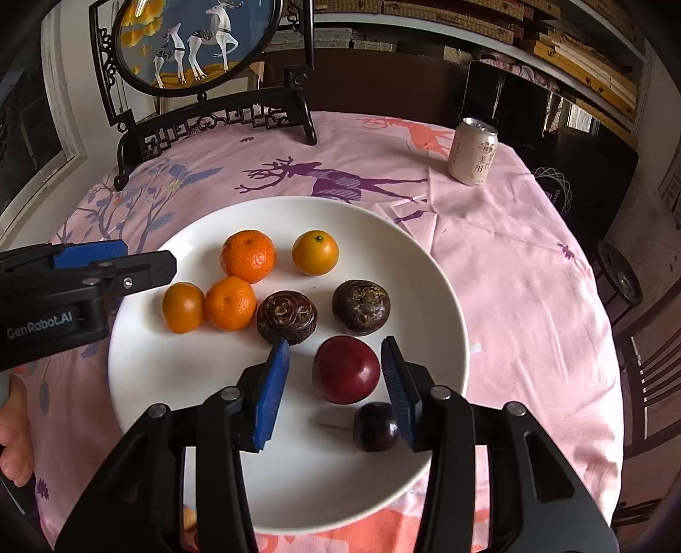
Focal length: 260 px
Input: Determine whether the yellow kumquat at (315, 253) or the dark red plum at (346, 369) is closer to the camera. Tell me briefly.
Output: the dark red plum
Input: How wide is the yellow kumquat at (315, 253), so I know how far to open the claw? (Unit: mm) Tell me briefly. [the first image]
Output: Looks like 36 millimetres.
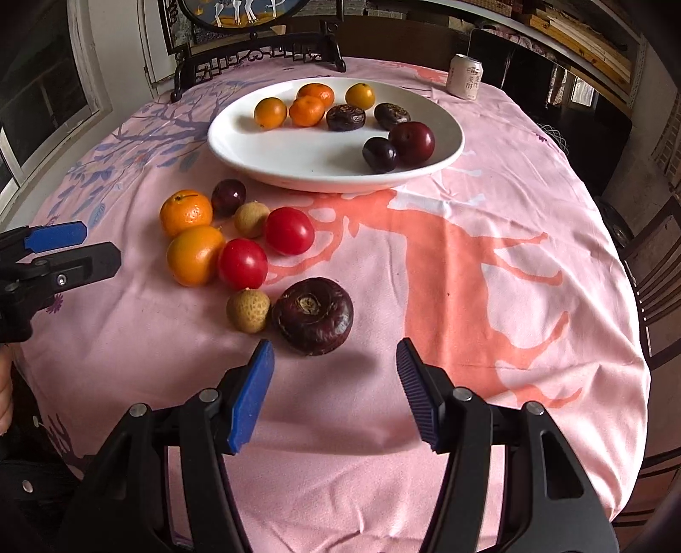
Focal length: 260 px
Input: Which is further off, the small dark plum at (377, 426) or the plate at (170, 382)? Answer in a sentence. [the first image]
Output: I'd go with the plate.
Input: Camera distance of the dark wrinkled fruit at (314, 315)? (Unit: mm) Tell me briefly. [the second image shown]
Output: About 124 millimetres from the camera.
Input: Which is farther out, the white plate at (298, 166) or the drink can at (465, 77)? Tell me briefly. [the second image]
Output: Farther: the drink can
